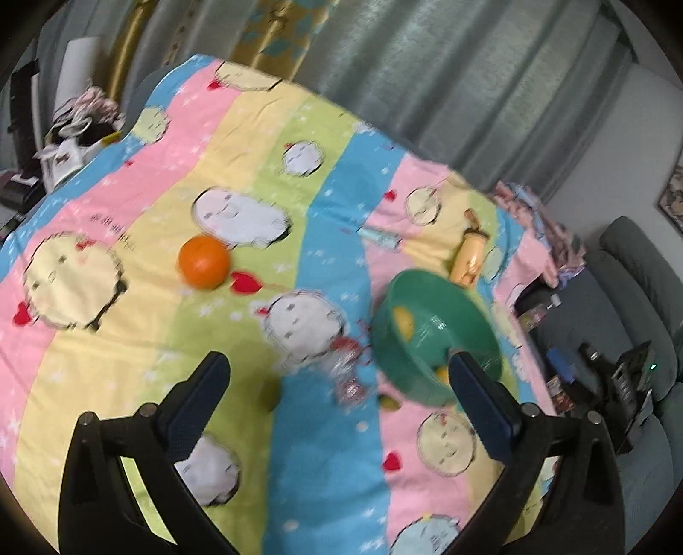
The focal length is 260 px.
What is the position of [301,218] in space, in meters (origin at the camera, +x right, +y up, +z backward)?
(-0.076, 0.112, -0.472)

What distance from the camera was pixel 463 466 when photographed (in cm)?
24.7

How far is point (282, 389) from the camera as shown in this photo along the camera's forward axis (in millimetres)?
240

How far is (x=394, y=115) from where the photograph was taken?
797 mm

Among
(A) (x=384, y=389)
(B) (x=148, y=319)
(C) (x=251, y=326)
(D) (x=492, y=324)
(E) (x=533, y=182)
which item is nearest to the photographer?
(B) (x=148, y=319)

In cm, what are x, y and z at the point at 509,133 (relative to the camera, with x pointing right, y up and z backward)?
(76.0, 66.2, -87.2)

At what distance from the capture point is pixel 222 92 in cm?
37.6

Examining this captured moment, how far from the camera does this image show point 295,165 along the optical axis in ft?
1.556

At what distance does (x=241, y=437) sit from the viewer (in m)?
0.186

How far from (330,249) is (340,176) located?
0.535 feet

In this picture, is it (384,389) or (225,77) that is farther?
(225,77)

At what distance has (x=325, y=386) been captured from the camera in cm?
26.5

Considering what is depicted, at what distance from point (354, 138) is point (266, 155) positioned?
182mm

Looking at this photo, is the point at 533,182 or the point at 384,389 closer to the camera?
the point at 384,389

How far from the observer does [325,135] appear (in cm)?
46.0

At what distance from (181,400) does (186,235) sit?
305 millimetres

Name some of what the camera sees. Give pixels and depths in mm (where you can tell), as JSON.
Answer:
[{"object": "grey sofa", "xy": [632, 299]}, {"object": "orange", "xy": [204, 269], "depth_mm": 254}, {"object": "bowl", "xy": [427, 337], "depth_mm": 399}]

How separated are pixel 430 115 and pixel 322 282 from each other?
0.868 meters
